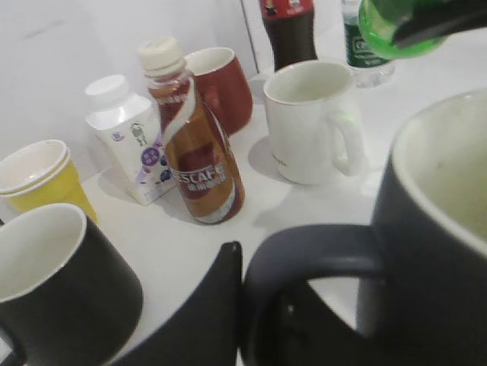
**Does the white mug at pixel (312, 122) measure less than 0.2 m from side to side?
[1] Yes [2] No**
1

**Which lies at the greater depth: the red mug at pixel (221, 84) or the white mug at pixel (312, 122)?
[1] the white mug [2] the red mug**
2

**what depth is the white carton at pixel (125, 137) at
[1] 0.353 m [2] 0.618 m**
1

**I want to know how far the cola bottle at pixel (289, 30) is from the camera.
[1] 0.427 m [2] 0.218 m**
1

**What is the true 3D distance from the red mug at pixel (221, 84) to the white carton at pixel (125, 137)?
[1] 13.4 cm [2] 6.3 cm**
1

